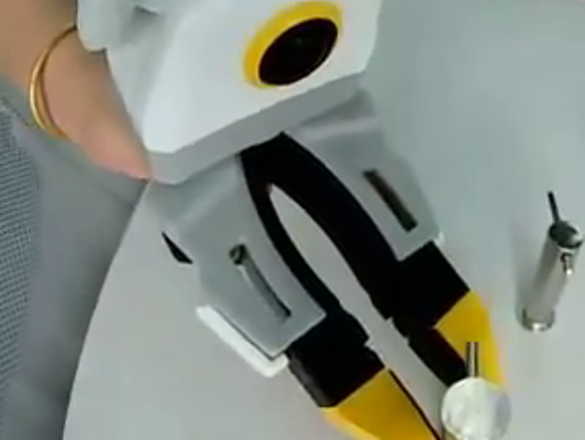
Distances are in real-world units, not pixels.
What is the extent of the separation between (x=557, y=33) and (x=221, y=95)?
38.0cm

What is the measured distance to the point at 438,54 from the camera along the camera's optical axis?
34.0 centimetres

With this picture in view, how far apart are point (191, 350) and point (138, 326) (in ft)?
0.145

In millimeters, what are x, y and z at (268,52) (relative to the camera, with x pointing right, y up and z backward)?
(-8, 39, -97)

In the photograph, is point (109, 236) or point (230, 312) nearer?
point (230, 312)

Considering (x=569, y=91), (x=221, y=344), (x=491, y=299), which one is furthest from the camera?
(x=569, y=91)

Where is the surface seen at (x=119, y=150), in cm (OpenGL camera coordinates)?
(-6.4, 2.6, -14.6)

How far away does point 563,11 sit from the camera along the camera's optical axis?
0.370 meters

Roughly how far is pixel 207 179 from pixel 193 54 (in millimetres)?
48

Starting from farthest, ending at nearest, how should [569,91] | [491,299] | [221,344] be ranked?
[569,91] > [221,344] > [491,299]

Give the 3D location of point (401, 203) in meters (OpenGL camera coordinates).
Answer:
(0.037, 0.006, -0.145)

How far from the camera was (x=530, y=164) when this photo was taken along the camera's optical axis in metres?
0.232

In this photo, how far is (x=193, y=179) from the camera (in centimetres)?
13.1

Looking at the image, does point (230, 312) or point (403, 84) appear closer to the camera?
point (230, 312)

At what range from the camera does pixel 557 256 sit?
0.419 ft

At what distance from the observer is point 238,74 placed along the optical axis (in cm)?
10.0

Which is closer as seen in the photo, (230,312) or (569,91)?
(230,312)

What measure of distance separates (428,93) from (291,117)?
0.668 ft

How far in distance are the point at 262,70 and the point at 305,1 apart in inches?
0.79

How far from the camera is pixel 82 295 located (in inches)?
11.81

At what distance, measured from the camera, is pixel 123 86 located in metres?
0.112

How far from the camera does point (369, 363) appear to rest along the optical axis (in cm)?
11.9

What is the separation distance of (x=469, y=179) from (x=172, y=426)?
0.691 feet
